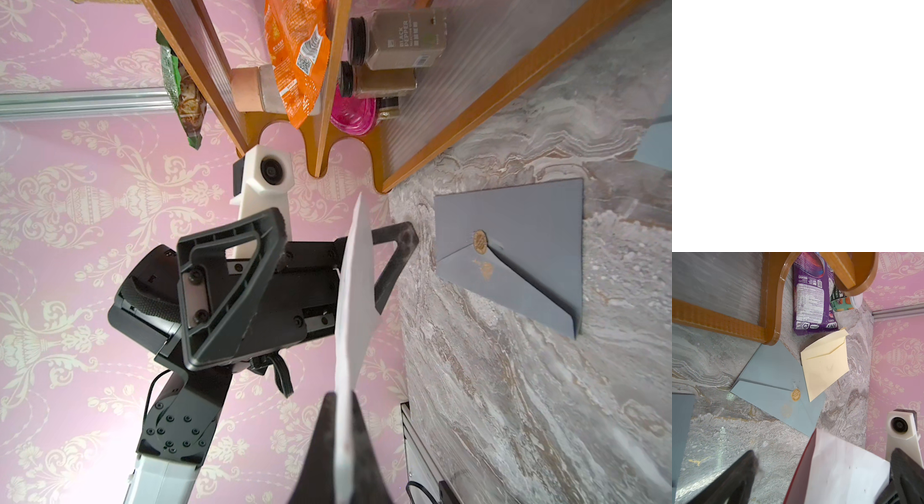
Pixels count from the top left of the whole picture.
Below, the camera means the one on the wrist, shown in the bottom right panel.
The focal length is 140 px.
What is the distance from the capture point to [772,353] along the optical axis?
0.256 metres

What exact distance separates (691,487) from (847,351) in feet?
1.473

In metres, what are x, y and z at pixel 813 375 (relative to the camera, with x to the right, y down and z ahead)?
(0.039, -0.006, 0.337)

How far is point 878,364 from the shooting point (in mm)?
685

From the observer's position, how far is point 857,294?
0.425 feet

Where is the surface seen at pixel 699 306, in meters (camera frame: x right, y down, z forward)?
(-0.099, -0.069, 0.167)

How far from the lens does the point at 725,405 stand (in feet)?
0.701

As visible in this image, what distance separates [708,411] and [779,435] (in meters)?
0.129

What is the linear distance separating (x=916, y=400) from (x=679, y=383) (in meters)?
0.781

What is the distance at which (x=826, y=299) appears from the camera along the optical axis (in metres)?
0.287

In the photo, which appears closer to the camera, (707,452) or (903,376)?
(707,452)

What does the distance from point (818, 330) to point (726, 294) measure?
17.4 cm

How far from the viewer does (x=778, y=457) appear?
0.933 feet

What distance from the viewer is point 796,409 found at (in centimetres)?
30.7

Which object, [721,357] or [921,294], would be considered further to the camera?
[921,294]

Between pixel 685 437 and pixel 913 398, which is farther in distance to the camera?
pixel 913 398

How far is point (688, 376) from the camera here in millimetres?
185
